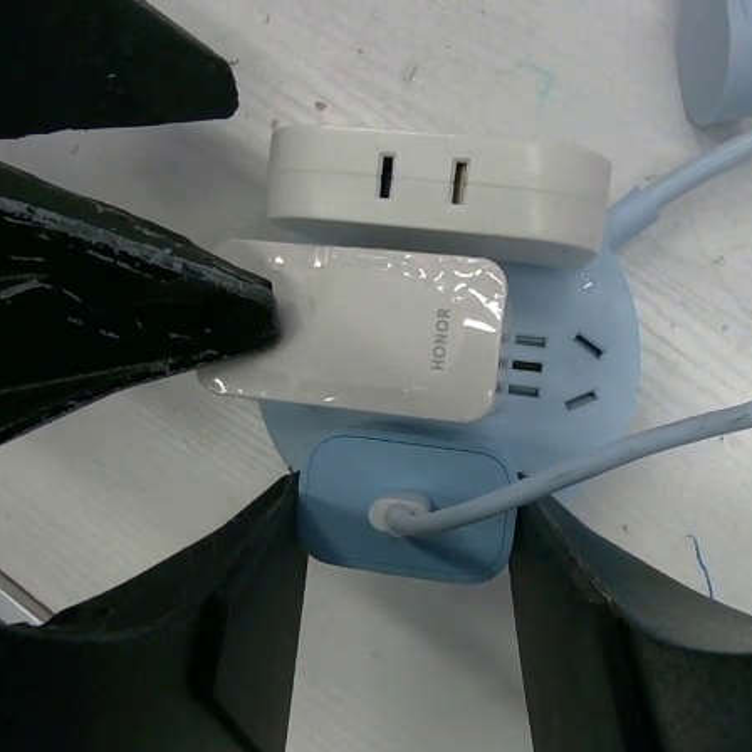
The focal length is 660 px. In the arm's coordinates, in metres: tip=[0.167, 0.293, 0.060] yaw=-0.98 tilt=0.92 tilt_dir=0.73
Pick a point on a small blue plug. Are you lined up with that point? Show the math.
Small blue plug: pixel (410, 504)
Where the gripper would land if it went straight down: (408, 492)
Offset right in the picture ≈ 0.006 m
Offset up in the picture ≈ 0.001 m
Picture right, in the arm's axes = (cos(yaw), sin(yaw)) = (cos(-0.98), sin(-0.98)) = (0.557, -0.830)
Picture up, in the arm's axes = (-sin(yaw), cos(yaw)) = (0.830, 0.557)
Move = offset right × picture right + offset up × picture up = 0.006 × (0.557, -0.830) + 0.001 × (0.830, 0.557) = (0.004, -0.004) m
Goal = tip + move = (0.167, 0.293) + (0.004, -0.004) = (0.171, 0.289) m
Distance to move = √(0.004² + (-0.004)²) = 0.006 m
Lined up (within 0.02 m)? 0.006 < 0.02, so yes
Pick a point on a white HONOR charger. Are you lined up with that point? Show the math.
White HONOR charger: pixel (385, 344)
Where the gripper would land if it went straight down: (408, 492)
Offset right in the picture ≈ 0.003 m
Offset up in the picture ≈ 0.029 m
Picture right, in the arm's axes = (cos(yaw), sin(yaw)) = (cos(-0.98), sin(-0.98)) = (0.557, -0.830)
Picture up, in the arm's axes = (-sin(yaw), cos(yaw)) = (0.830, 0.557)
Move = offset right × picture right + offset up × picture up = 0.003 × (0.557, -0.830) + 0.029 × (0.830, 0.557) = (0.026, 0.014) m
Goal = tip + move = (0.167, 0.293) + (0.026, 0.014) = (0.193, 0.307) m
Distance to move = √(0.026² + 0.014²) = 0.030 m
Lined up (within 0.02 m)? 0.030 ≥ 0.02, so no
